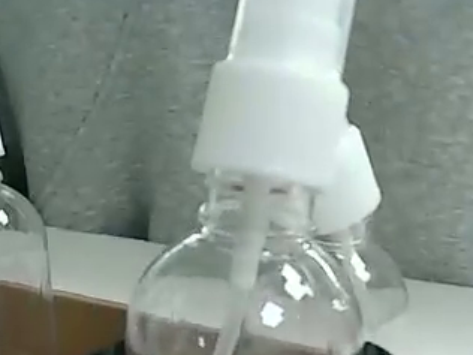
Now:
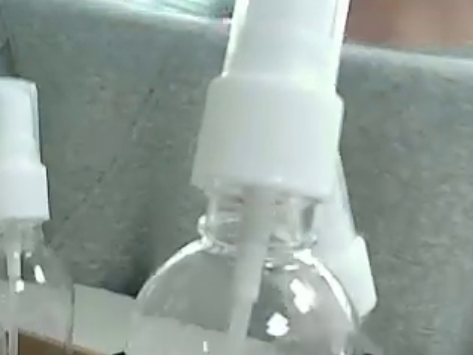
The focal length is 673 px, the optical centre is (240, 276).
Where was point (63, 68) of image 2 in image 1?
[28, 1]
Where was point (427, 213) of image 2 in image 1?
[441, 112]
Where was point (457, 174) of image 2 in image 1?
[470, 63]
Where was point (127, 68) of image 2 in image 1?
out of view
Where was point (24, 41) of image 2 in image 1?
out of view
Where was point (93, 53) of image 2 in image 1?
out of view
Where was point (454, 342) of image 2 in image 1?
out of view
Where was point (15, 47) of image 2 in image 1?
out of view
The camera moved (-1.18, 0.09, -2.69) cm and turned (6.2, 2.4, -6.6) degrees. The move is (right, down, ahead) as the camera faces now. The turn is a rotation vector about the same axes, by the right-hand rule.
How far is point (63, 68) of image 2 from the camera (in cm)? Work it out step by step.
In image 1: (28, 1)
Lens distortion: small
Corrected for the turn = (28, 1) rotated by (-6.2, -2.4, 6.6) degrees = (34, 56)
Shift in x = 34 - 63 = -29 px
Pixels from centre = 34 - 240 = -206 px
Depth = (focal length * move right - pixels from centre * move ahead) / shift = (673 * (-1.18) - (-206) * (-2.69)) / (-29) = (-794.14 - 554.14) / (-29) = -1348.28 / (-29) = 46.5 cm
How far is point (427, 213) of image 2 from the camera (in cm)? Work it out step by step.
In image 1: (441, 112)
Lens distortion: small
Corrected for the turn = (441, 112) rotated by (-6.2, -2.4, 6.6) degrees = (420, 210)
Shift in x = 420 - 427 = -7 px, too small to triangulate
Depth: about 41.2 cm
